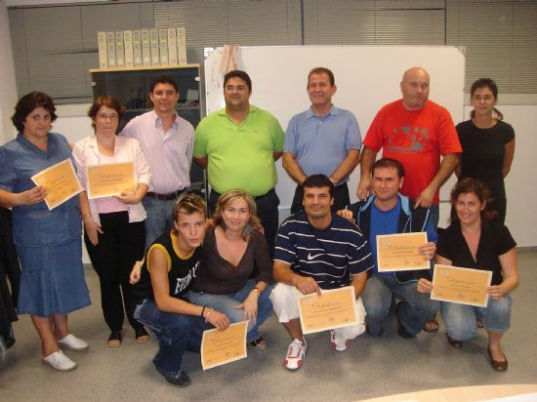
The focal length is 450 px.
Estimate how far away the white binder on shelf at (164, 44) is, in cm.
432.4
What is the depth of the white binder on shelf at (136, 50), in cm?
430.9
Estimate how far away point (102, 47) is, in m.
4.328
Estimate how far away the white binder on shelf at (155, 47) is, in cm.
431.6
